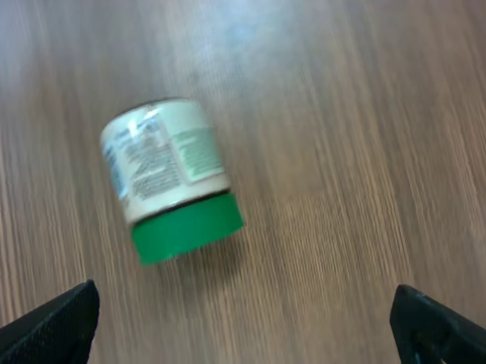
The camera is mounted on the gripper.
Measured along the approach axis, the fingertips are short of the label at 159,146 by 9.3 cm.
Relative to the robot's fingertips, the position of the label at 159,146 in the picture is higher.
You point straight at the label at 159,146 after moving 4.5 cm to the left and 1.6 cm up.
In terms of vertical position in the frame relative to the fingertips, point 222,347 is further down.
